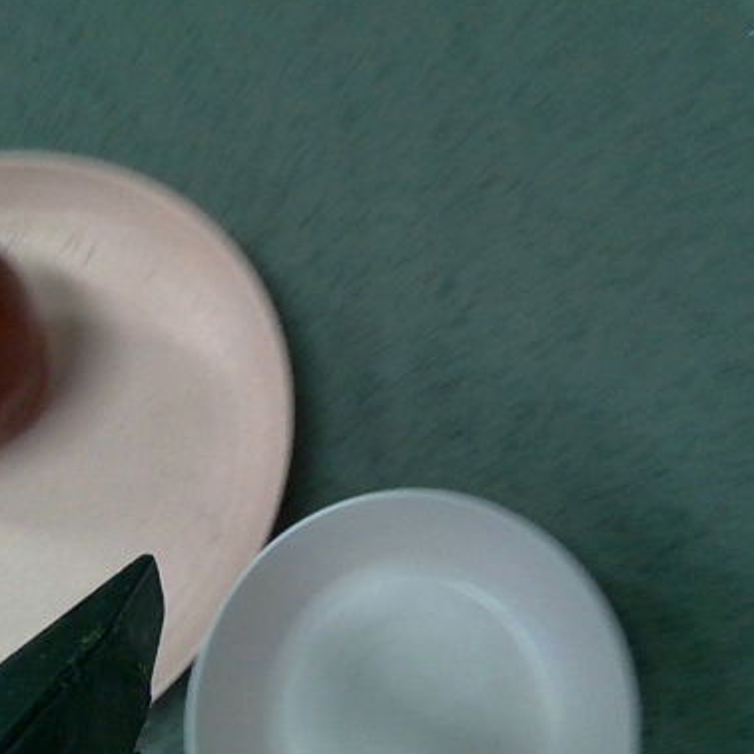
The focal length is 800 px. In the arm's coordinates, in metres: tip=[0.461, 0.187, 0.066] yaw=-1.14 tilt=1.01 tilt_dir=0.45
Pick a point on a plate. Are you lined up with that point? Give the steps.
Plate: at (413, 693)
Where the gripper would land, going straight down: (441, 721)
Offset right in the image ≈ -0.008 m
Offset up in the image ≈ 0.008 m
Image right, in the arm's axes = (cos(yaw), sin(yaw)) = (cos(-1.14), sin(-1.14)) = (0.418, -0.909)
Image up, in the arm's axes = (-sin(yaw), cos(yaw)) = (0.909, 0.418)
Move = offset right * image right + offset up * image up = -0.008 * (0.418, -0.909) + 0.008 * (0.909, 0.418) = (0.004, 0.011) m
New position = tip + move = (0.461, 0.187) + (0.004, 0.011) = (0.465, 0.198) m
Length of the move = sqrt(0.004^2 + 0.011^2) = 0.012 m
Lined up (within 0.02 m)? 0.012 < 0.02, so yes
